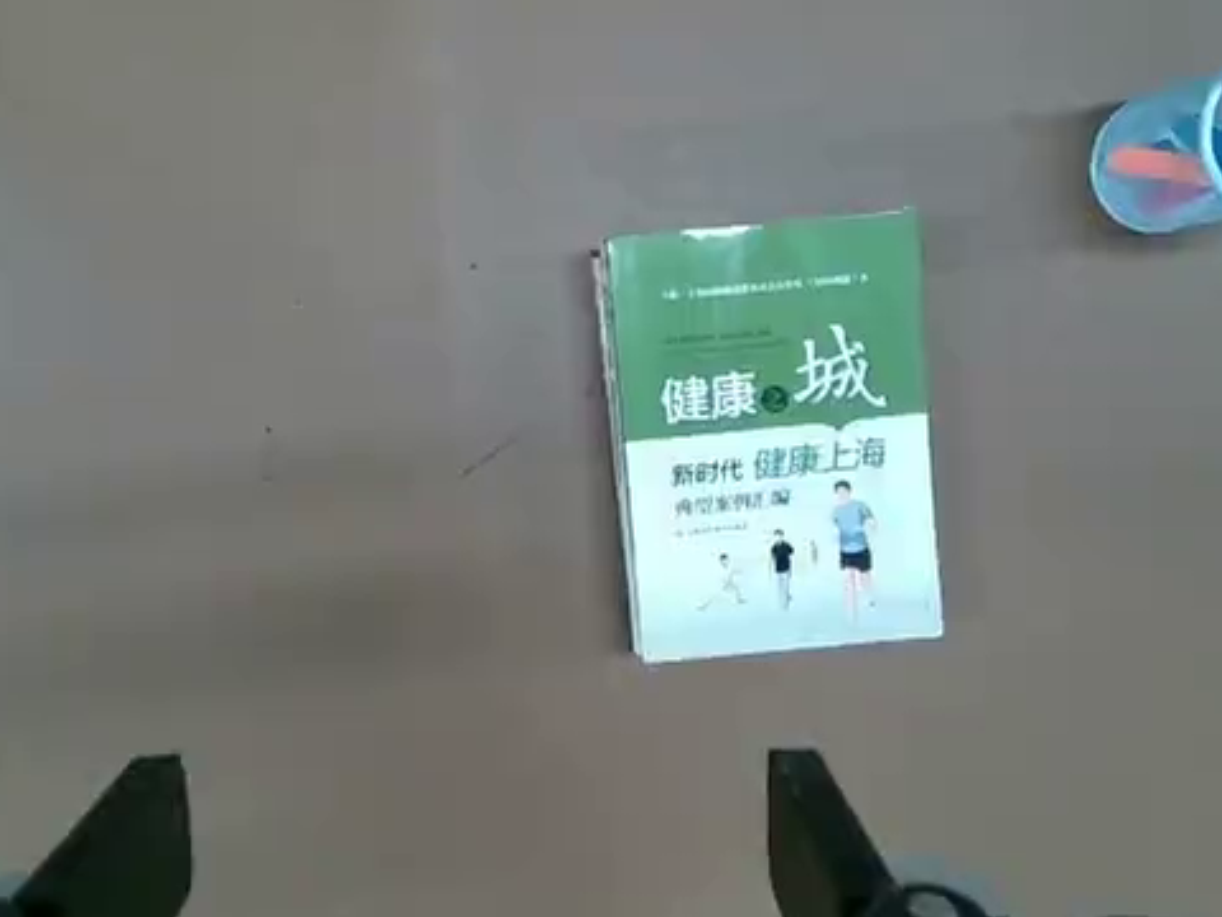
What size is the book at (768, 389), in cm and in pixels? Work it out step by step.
True span ≈ 23.7 cm
Endpoints: (754, 226), (791, 647)
Span in the image = sqrt((791 - 754)^2 + (647 - 226)^2) = 423 px
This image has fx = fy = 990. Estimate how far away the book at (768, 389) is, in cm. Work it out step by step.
Depth = focal length * true span / span in the image = 990 * 23.7 / 423 = 55.5 cm
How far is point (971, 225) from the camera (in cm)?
58.6
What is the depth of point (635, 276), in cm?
53.7
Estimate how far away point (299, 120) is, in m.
0.57
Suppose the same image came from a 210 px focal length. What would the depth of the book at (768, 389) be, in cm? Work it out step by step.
Depth = focal length * true span / span in the image = 210 * 23.7 / 423 = 11.8 cm
